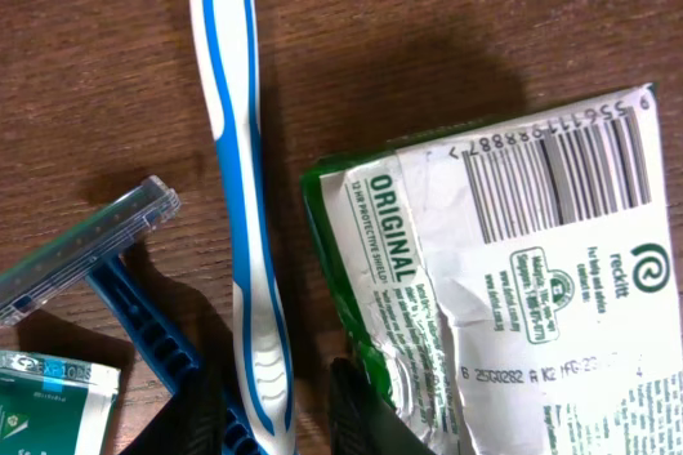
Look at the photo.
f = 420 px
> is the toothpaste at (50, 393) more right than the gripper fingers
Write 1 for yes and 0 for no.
0
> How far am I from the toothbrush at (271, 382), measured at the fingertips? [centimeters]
I estimate 0.3 cm.
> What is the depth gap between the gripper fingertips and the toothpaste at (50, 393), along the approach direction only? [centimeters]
Approximately 0.6 cm.
